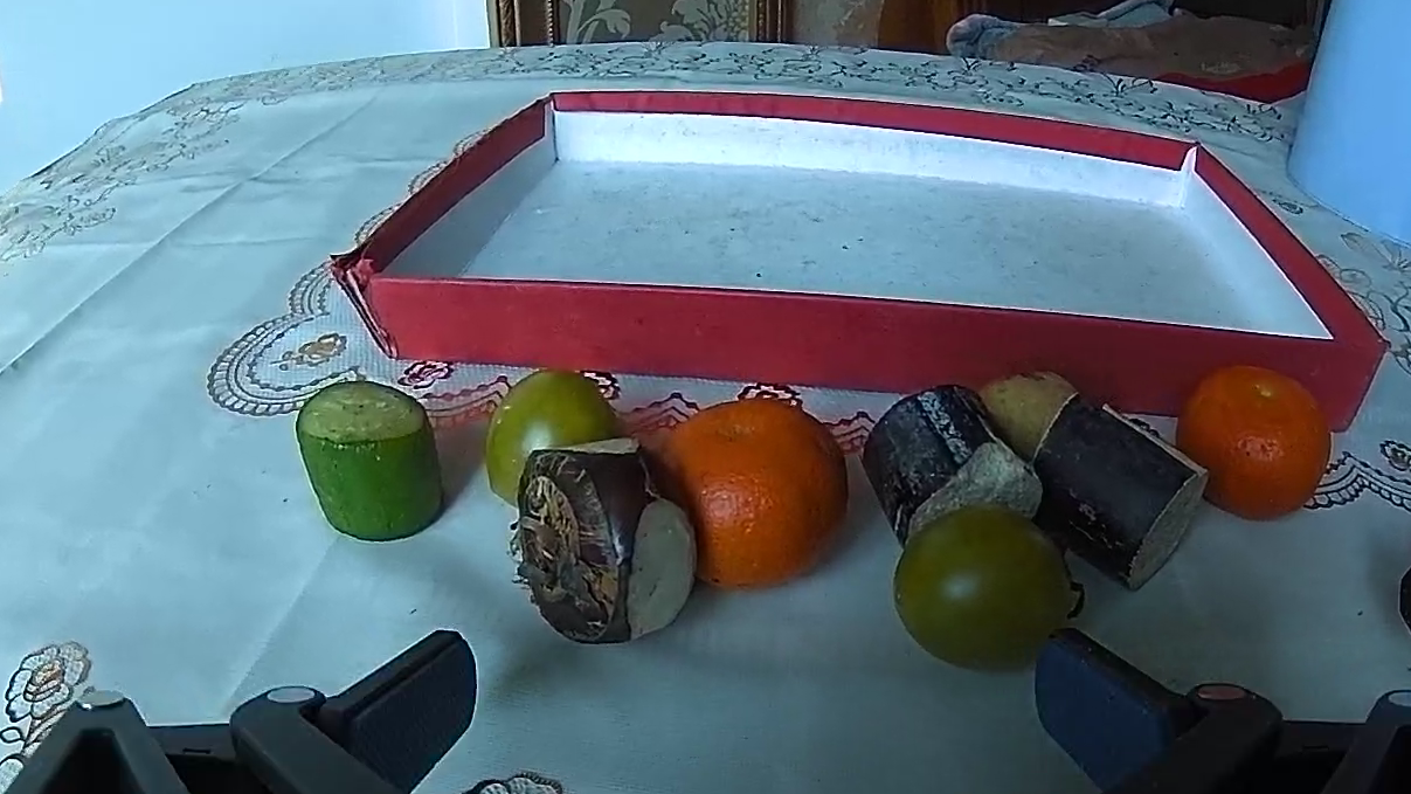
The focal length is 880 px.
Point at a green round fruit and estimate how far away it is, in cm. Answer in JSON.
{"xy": [984, 592], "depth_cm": 15.9}
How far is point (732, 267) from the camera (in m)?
0.314
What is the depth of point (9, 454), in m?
0.215
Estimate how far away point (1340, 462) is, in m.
0.231
